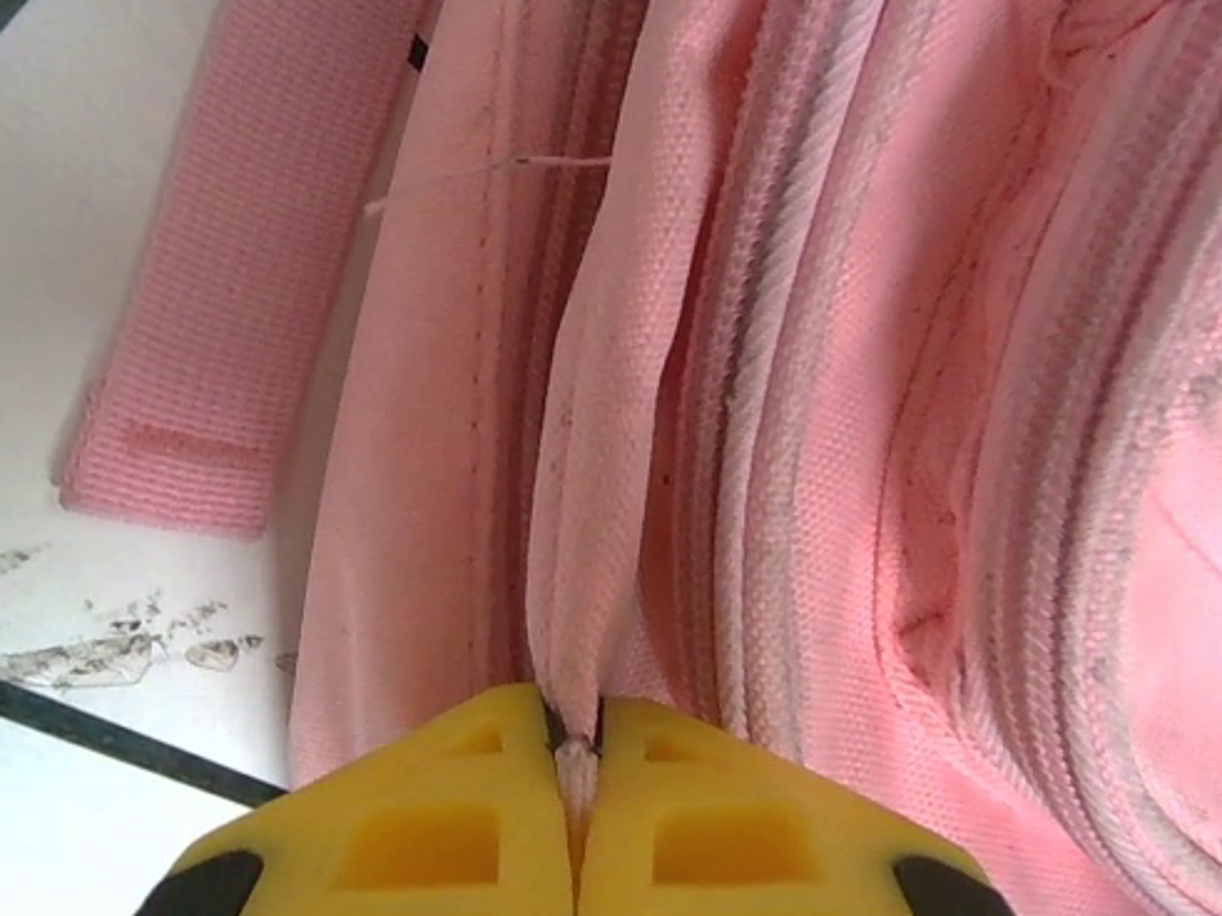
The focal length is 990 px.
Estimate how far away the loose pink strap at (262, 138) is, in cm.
12.9
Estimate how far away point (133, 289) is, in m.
0.120
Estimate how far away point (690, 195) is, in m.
0.086
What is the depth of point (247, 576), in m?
0.135
